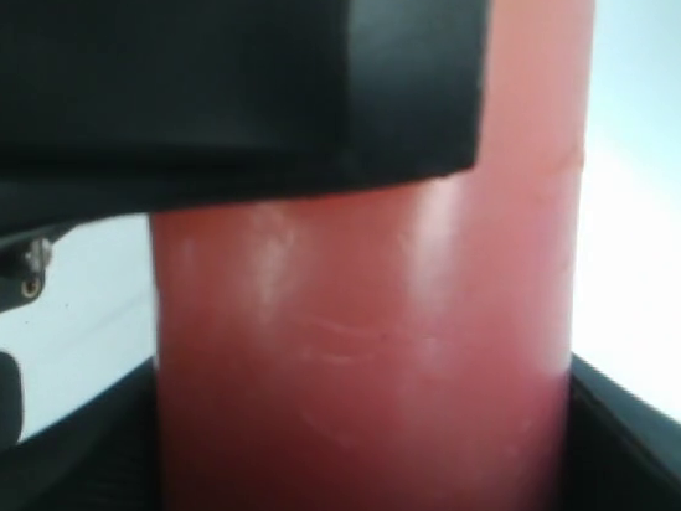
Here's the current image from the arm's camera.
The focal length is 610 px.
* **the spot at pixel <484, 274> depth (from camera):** 7.4 centimeters
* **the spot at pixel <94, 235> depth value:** 41.6 centimeters
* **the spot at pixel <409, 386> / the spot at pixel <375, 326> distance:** 0.9 centimeters
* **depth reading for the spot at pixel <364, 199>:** 7.0 centimeters
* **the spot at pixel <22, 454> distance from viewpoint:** 7.6 centimeters
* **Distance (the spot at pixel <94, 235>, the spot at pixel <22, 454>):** 36.4 centimeters
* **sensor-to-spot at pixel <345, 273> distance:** 7.2 centimeters
